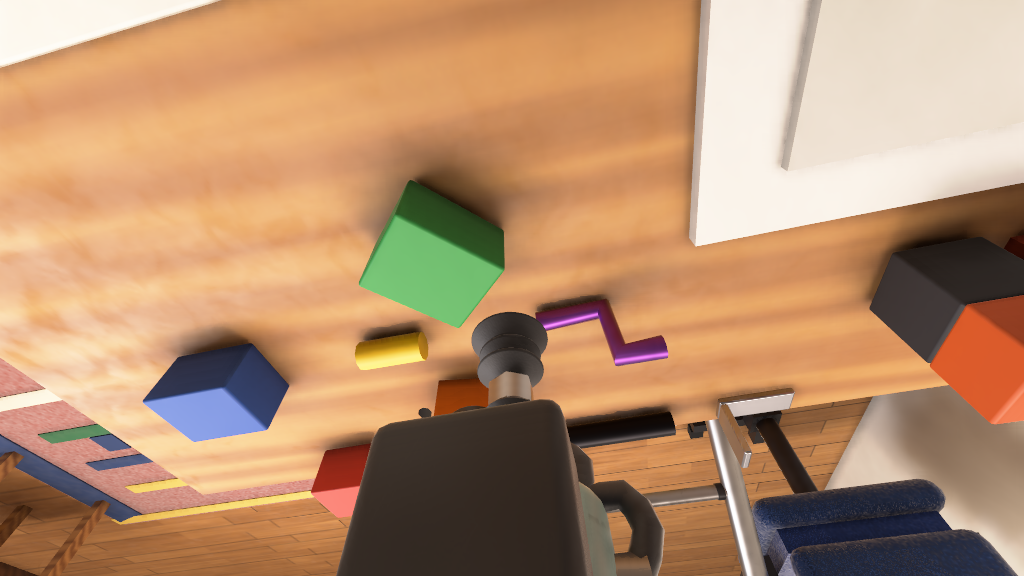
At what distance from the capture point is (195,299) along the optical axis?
0.265 metres

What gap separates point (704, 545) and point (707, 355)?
2.947 metres

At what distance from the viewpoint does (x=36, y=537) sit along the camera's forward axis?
224.7 centimetres

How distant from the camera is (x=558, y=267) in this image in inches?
10.14

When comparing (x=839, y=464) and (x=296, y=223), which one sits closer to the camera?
(x=296, y=223)

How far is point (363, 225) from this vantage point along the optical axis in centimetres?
23.6

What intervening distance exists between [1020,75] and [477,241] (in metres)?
0.252

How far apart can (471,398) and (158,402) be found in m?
0.203

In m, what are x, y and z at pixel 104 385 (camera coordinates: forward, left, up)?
(0.314, 0.312, -0.075)

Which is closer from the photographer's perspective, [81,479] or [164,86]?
[164,86]

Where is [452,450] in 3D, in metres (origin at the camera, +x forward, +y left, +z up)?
(0.061, 0.009, -0.024)

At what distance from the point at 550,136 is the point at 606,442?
0.258 m

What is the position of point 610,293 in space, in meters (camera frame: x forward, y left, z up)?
(0.272, -0.065, -0.004)

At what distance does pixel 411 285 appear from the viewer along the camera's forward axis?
0.213 meters

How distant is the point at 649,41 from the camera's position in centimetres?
18.3

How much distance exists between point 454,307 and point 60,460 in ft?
8.234

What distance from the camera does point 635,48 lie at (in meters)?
0.184

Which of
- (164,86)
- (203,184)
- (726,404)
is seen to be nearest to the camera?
(164,86)

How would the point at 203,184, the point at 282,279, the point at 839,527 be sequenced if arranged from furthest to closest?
the point at 839,527
the point at 282,279
the point at 203,184

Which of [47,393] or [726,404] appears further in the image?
[47,393]

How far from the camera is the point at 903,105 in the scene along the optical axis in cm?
18.6

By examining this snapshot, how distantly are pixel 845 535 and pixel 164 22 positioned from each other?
1560mm

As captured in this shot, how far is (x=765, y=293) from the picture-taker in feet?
0.904
